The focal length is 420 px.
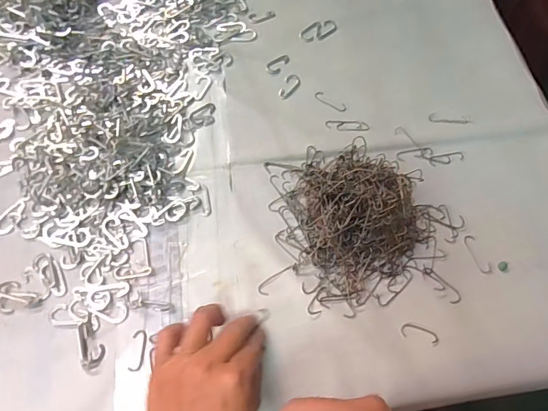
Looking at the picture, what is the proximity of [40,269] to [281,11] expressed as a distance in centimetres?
42.4

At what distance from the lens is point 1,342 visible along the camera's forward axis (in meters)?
0.389

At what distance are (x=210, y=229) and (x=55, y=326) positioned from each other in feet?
0.523

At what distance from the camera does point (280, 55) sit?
0.525 metres

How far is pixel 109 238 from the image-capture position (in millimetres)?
423

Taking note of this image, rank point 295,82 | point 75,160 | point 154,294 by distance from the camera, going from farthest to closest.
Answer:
point 295,82 > point 75,160 > point 154,294

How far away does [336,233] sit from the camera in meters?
0.400

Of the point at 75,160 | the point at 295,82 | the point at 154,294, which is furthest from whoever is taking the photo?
the point at 295,82

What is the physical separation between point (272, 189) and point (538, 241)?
0.940ft

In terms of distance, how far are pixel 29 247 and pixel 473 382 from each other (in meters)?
0.434

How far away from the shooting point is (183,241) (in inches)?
16.64

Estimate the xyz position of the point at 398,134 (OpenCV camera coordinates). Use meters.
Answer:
(0.144, -0.082, 0.470)

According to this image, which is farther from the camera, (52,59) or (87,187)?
(52,59)

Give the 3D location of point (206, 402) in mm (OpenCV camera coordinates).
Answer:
(-45, 134, 291)

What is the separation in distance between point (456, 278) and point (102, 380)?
33.7cm

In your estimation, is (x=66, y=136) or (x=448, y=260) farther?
(x=66, y=136)

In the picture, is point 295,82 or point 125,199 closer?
point 125,199

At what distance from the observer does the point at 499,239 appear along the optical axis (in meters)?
0.416

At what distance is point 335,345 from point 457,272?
0.470 ft

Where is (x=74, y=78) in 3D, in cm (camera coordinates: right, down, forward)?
(-23.4, -15.0, 51.0)

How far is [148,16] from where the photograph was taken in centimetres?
55.6

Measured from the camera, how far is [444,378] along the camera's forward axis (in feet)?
1.187

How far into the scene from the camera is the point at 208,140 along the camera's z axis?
47.6cm
